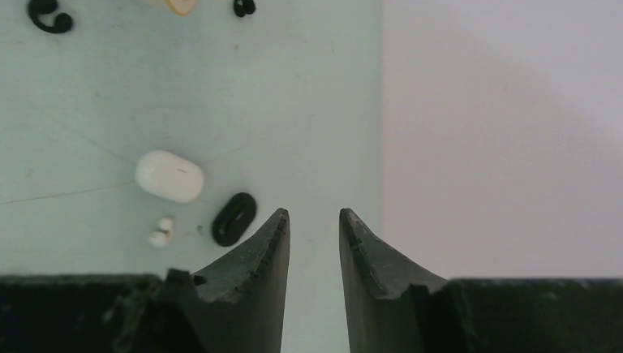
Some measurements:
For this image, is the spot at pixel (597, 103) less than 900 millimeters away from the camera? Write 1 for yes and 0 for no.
1

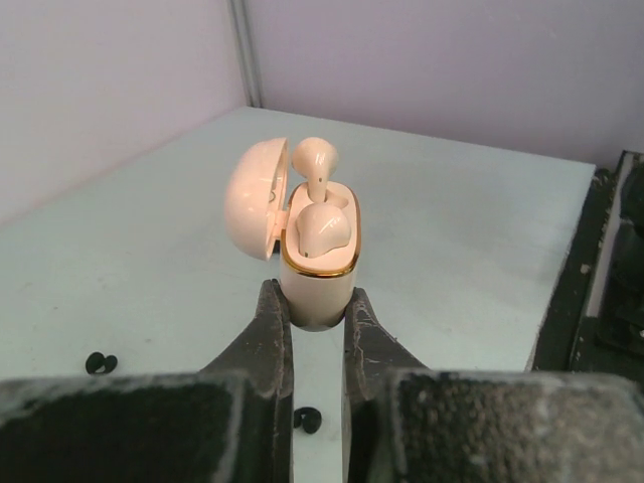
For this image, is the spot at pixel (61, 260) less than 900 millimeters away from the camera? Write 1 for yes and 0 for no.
1

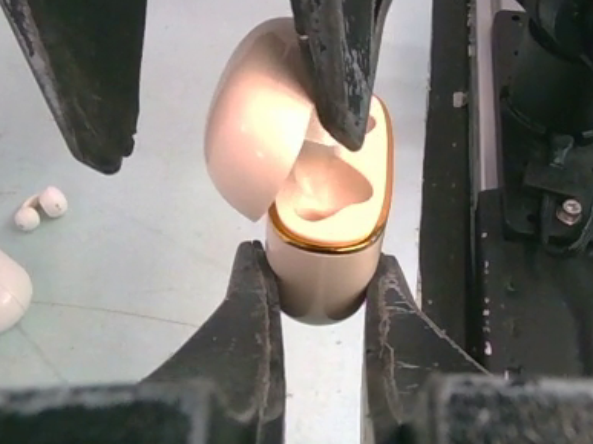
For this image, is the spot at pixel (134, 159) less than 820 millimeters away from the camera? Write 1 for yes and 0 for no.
1

